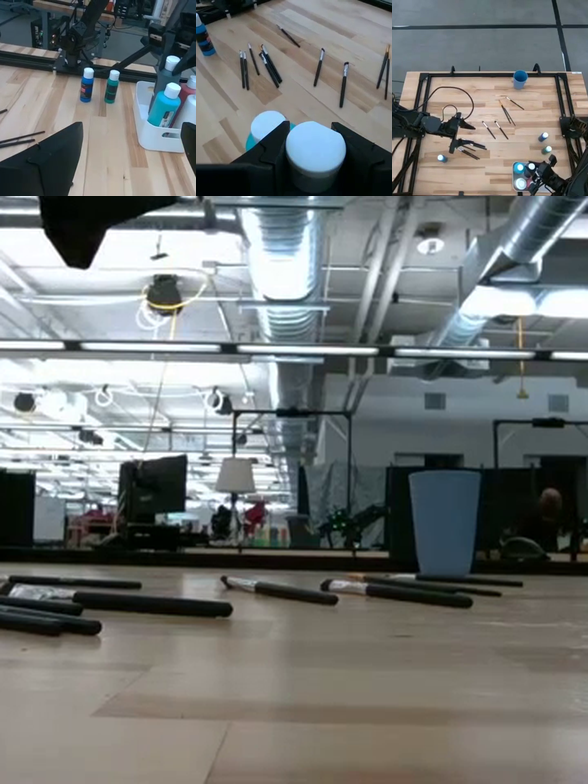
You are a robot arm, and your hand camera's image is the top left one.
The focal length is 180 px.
What is the depth gap between the gripper fingertips and the green bottle at pixel (112, 87), along the approach direction only? Answer: 39.5 cm
What is the depth gap between the gripper fingertips and the white cap at pixel (172, 62), along the approach direction only? Answer: 26.0 cm
What is the depth gap between the gripper fingertips and the white tray at pixel (154, 138), along the approach direction only? Answer: 24.3 cm
Which way is the green bottle at pixel (112, 87) from the fingertips, left or right, and how far? Answer: 3.3 cm to the left
Need to know: does aligning with the white tray at pixel (154, 138) require a leftward move of the jaws? Answer: no
I need to point straight at the white cap at pixel (172, 62). How much left/right, how much up/down? Answer: 9.5 cm to the right, 0.4 cm up
In the gripper's own coordinates, how far up or down is the white tray at pixel (154, 138) from its approach axis? Answer: 15.9 cm down
